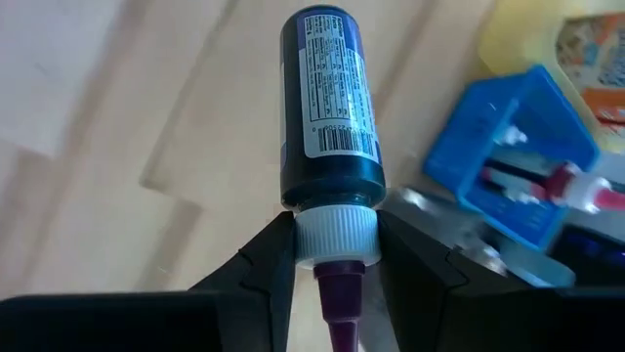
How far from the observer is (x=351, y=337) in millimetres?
87

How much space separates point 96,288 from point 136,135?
0.331ft

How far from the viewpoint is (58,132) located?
16.5cm

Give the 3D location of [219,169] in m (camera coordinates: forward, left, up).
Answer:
(0.207, 0.060, 0.003)

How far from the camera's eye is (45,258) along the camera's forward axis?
0.180 meters

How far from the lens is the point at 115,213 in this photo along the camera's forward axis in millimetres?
188

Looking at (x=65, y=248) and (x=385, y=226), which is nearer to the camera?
(x=385, y=226)

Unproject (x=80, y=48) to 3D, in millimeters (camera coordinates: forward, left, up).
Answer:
(158, 115, 63)

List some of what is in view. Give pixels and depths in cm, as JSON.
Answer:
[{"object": "slim dark bottle", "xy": [327, 109], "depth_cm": 10.1}]

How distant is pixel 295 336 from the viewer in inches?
11.09

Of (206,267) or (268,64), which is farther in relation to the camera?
(206,267)

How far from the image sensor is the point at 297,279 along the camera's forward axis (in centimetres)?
26.3

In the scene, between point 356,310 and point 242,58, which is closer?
point 356,310

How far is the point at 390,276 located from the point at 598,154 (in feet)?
1.063

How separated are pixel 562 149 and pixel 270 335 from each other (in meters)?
0.363

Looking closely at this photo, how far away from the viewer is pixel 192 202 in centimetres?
20.6

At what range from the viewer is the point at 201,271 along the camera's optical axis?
8.81 inches

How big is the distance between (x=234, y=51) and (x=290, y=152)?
0.383 feet
